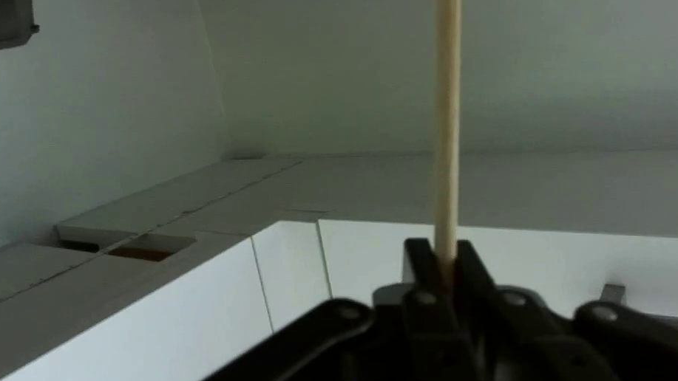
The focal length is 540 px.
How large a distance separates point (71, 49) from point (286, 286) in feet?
1.40

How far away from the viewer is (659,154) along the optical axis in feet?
1.67

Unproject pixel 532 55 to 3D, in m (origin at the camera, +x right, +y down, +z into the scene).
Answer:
(0.203, -0.142, 0.574)

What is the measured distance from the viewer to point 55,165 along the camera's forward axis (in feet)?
2.05

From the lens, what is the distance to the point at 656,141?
1.763 ft

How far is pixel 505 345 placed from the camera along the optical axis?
0.370ft

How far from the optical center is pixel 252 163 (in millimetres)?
776

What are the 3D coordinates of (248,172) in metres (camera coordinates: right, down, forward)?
(-0.122, -0.024, 0.729)

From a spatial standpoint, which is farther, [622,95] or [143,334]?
[622,95]

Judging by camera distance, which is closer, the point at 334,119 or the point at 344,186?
the point at 344,186

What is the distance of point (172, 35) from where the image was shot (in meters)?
0.74

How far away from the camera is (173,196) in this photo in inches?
26.18

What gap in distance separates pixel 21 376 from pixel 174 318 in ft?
0.29

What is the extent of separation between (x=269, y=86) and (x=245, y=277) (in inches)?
17.42

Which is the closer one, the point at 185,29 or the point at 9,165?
the point at 9,165

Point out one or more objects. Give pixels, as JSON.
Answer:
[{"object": "wooden chopstick", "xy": [448, 95]}]

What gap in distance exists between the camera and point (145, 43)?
2.336 ft

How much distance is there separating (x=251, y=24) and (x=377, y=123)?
0.23 m
